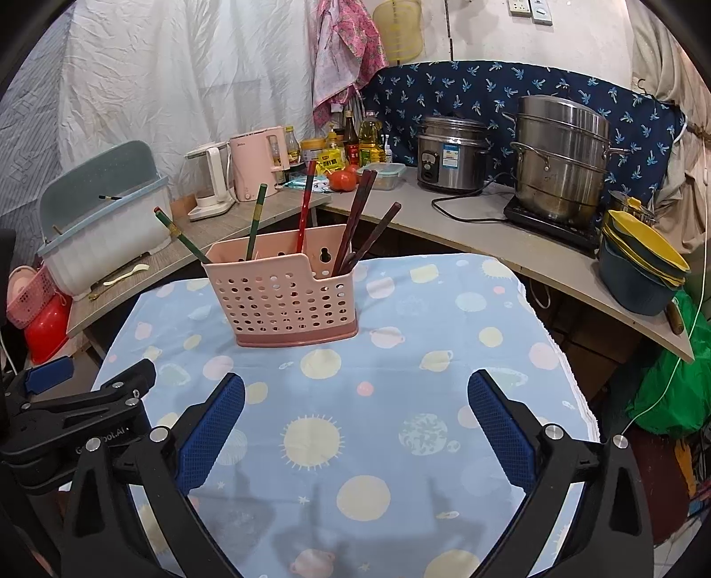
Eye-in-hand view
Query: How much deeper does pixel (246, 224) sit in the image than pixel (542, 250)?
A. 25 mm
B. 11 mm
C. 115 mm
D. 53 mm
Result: C.
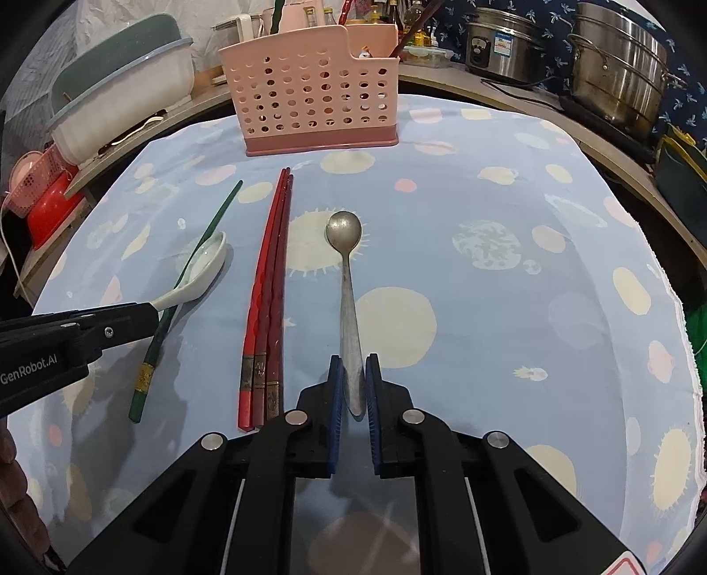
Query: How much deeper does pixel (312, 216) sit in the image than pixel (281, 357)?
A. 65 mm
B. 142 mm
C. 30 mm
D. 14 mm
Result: A.
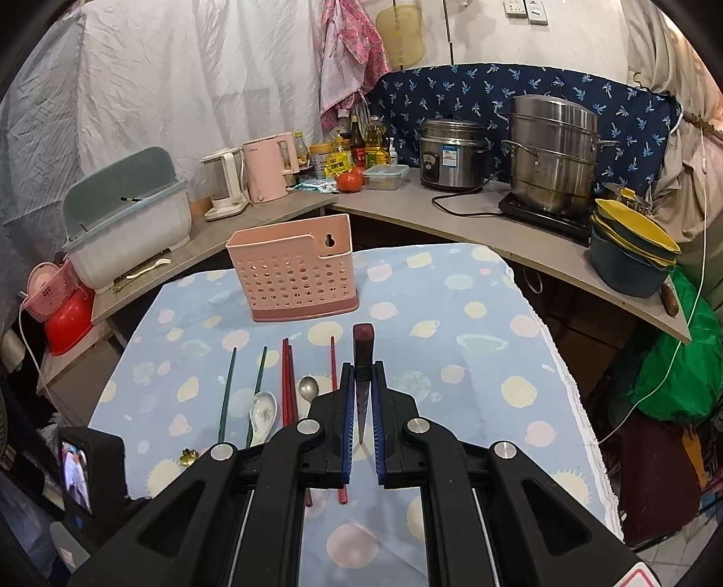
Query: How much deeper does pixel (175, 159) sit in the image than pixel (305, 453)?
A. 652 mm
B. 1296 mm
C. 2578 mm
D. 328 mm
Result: A.
